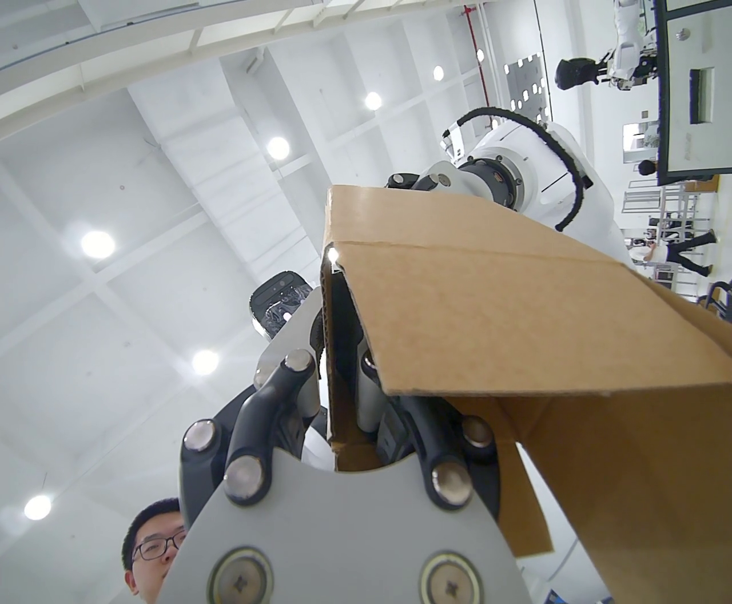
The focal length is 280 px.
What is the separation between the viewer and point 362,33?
13.647ft

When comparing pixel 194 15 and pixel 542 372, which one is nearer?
pixel 542 372

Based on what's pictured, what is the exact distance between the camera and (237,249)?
10.285 feet

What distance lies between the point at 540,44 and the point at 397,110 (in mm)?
3241

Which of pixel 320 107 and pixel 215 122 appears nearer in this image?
pixel 215 122

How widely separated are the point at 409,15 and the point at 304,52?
2299mm

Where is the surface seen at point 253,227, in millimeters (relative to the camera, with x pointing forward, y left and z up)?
(3239, 1199, 785)

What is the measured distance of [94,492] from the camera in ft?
9.256

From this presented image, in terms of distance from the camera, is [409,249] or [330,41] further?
[330,41]

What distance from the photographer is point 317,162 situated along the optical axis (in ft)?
12.651

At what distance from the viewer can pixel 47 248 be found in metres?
2.359

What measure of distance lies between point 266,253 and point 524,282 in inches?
137.11

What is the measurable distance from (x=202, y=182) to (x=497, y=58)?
6.452 meters

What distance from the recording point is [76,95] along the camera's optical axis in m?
2.348

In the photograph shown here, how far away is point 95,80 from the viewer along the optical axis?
7.910 feet

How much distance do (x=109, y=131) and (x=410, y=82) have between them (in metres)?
4.586

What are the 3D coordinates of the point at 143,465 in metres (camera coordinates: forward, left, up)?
(3.043, 2.420, -1.969)

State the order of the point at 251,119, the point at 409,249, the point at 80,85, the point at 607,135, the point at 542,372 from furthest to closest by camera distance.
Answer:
the point at 607,135 > the point at 251,119 > the point at 80,85 > the point at 409,249 > the point at 542,372

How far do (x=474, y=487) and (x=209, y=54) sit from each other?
4316 mm

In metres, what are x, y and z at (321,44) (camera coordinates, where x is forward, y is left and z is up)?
(3.858, 0.487, 3.675)

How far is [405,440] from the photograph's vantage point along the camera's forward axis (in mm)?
76

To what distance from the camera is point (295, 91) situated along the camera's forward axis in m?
3.587

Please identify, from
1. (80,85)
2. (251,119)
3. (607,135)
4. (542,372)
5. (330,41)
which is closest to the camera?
(542,372)
